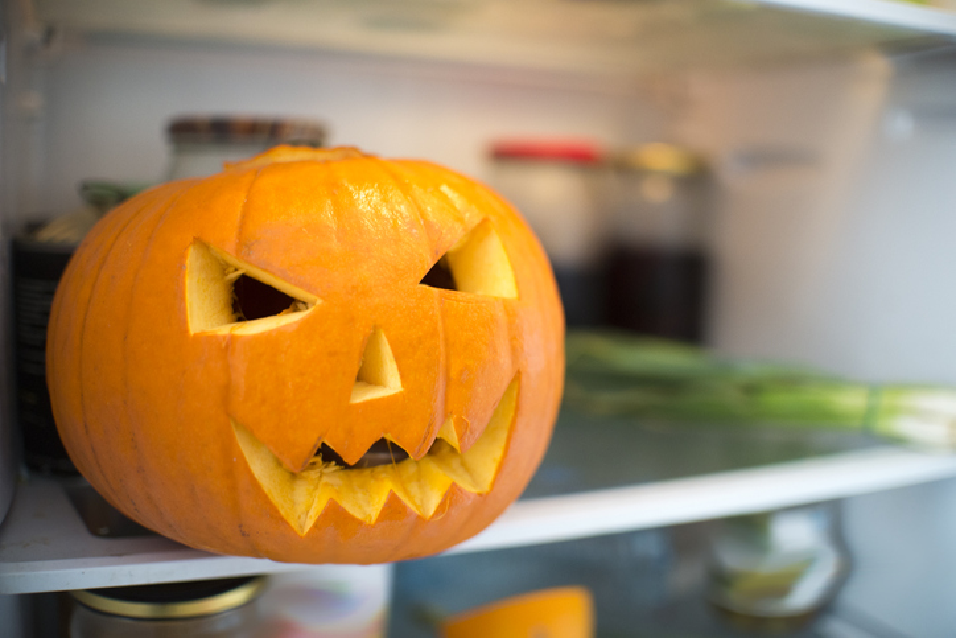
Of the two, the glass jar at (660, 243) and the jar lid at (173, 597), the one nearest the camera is the jar lid.
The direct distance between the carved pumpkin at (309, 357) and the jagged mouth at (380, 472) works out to 0.06 m.
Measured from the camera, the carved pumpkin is 0.34 m away.
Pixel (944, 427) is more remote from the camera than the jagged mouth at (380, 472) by 0.16 m.
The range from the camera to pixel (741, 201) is 0.73 m.
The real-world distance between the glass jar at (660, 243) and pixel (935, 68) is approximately 0.23 m.
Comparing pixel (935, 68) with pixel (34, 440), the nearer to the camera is pixel (34, 440).
